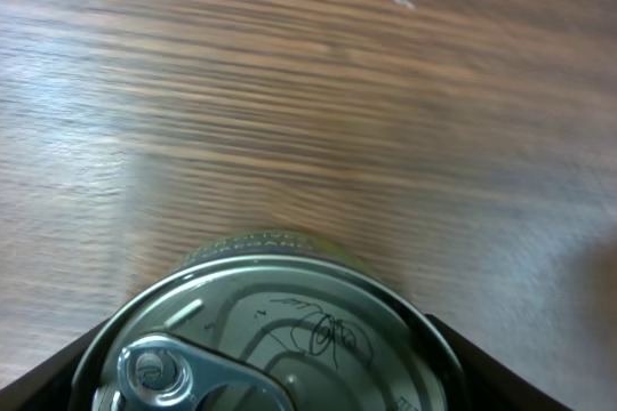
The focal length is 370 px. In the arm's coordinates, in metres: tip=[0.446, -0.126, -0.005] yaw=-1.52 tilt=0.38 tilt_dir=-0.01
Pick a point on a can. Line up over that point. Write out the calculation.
Can: pixel (270, 329)
Going straight down, the gripper lands at: (268, 337)
Error right in the image ≈ 0.000 m
Error up in the image ≈ 0.008 m
Image right, in the arm's axes = (cos(yaw), sin(yaw)) = (cos(-1.52), sin(-1.52)) = (0.051, -0.999)
Image up, in the arm's axes = (-sin(yaw), cos(yaw)) = (0.999, 0.051)
Move = error right × image right + error up × image up = 0.000 × (0.051, -0.999) + 0.008 × (0.999, 0.051) = (0.008, 0.000) m
Target = tip + move = (0.446, -0.126) + (0.008, 0.000) = (0.454, -0.126) m
Length of the move = √(0.008² + 0.000²) = 0.008 m
Lined up before moving (within 0.02 m)? 0.008 < 0.02, so yes
